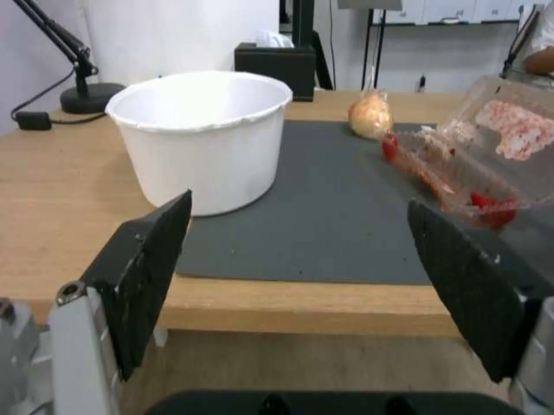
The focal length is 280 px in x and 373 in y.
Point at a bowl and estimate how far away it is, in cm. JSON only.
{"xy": [202, 139], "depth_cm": 28.4}
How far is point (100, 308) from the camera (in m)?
0.073
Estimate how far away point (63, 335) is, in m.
0.064
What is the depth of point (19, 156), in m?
0.458
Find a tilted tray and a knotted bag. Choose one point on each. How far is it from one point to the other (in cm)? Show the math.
Tilted tray: at (462, 173), depth: about 37.7 cm
Knotted bag: at (371, 114), depth: about 50.2 cm
Offset across the image: about 12.3 cm
Depth offset = 50.2 - 37.7 = 12.5 cm
Total distance = sqrt(offset across the image^2 + depth offset^2) = sqrt(12.3^2 + 12.5^2) = 17.5 cm
